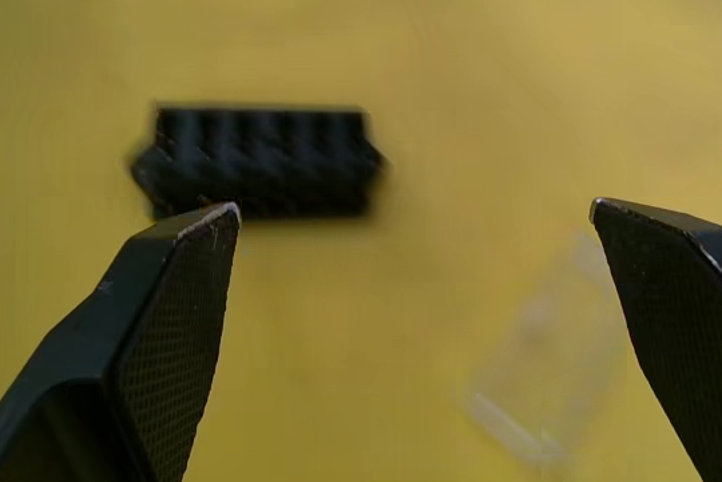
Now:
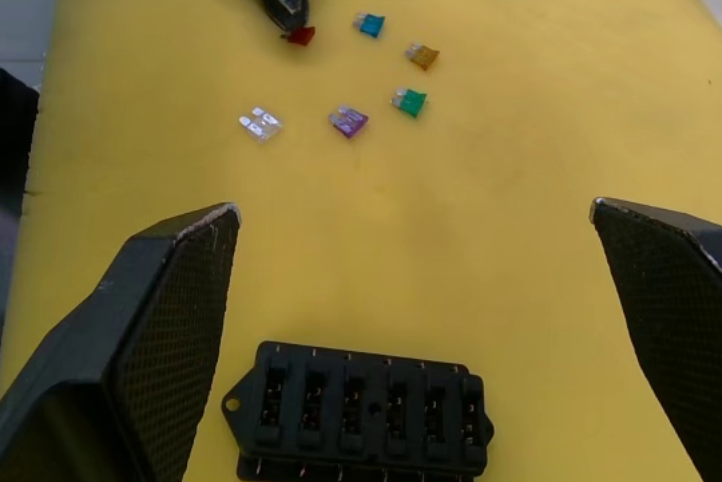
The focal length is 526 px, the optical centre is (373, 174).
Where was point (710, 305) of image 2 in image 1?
on the gripper
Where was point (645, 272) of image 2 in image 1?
on the gripper
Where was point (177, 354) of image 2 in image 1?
on the gripper
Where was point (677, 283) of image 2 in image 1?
on the gripper
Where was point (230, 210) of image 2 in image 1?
on the gripper
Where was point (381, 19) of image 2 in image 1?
out of view
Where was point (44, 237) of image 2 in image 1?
out of view
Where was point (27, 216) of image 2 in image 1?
out of view
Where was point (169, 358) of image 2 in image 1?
on the gripper
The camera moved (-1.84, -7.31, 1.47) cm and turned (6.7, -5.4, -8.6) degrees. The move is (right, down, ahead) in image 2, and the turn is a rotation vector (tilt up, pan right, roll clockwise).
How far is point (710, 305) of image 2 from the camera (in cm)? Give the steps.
Match in image 1: it moves with the camera, so can't triangulate
Estimated depth ≈ 6.9 cm
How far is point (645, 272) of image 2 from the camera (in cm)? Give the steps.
Match in image 1: it moves with the camera, so can't triangulate
Estimated depth ≈ 8.7 cm
